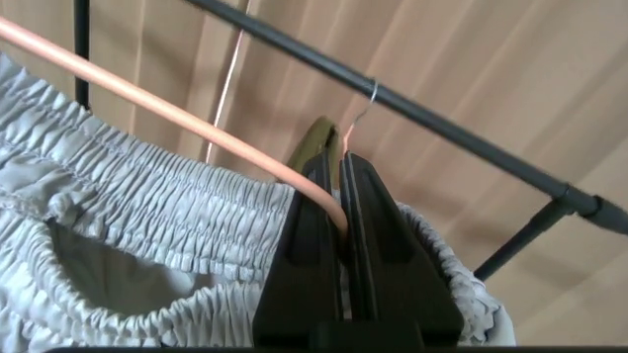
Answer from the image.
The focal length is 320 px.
> I'd like the distance from the camera to the spot at x=350, y=74. Report lengths in centimeters.
38.1
> Tell me the distance from the viewpoint to the spot at x=222, y=76. Report lengths in centimeters.
68.8
> Is the spot at x=355, y=36 or the spot at x=375, y=135 the nearer one?
spot at x=355, y=36
> If I drew a straight line from the spot at x=355, y=36 to the spot at x=350, y=74, how long would it be in centimeters?
24.5
